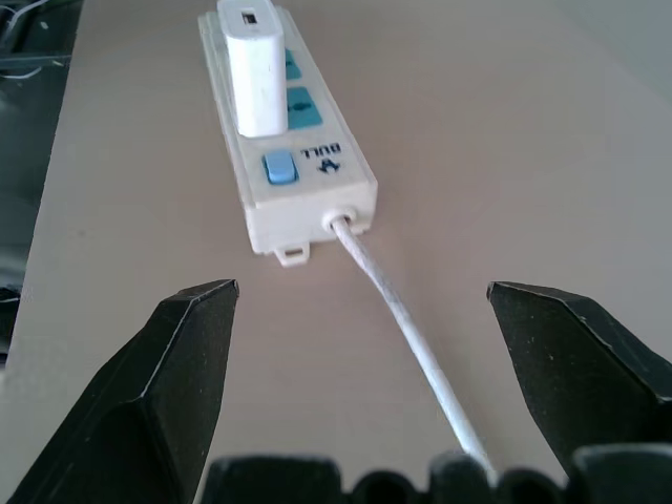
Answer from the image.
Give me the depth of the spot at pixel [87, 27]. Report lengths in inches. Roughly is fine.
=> 14
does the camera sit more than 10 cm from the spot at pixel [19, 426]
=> Yes.
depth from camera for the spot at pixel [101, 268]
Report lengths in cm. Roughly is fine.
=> 21
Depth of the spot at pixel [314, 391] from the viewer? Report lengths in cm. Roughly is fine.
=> 18
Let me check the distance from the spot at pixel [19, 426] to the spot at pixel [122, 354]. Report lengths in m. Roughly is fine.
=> 0.15
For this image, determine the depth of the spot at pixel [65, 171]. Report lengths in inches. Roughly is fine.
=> 10
